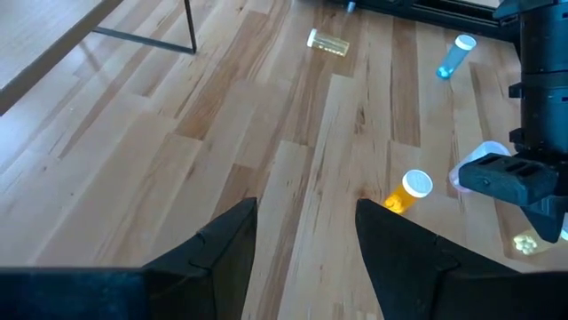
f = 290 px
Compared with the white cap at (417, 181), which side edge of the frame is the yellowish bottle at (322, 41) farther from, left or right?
Right.
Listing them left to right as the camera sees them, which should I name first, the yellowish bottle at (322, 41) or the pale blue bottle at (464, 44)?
The yellowish bottle.
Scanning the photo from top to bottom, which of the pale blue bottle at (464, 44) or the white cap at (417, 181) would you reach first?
The pale blue bottle.
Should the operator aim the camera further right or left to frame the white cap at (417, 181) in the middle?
Right.
